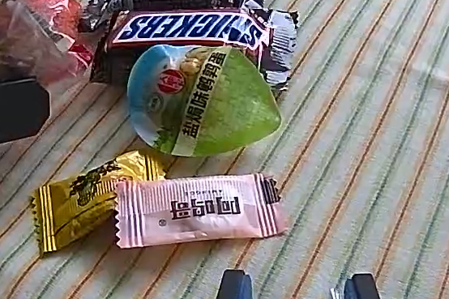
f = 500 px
If the image is revealed gradually from the bottom up, which of the green-lidded cup or the yellow sweet @ column 82, row 197 appears first? The yellow sweet
In which direction, leftward or rightward from the camera, would a sideways sweep of the green-lidded cup bring it into contact with the yellow sweet @ column 82, row 197? Leftward
Putting the yellow sweet @ column 82, row 197 and the green-lidded cup in a lunchbox without changing their sideways order in the image, on which side does the green-lidded cup end up: right or left? Right
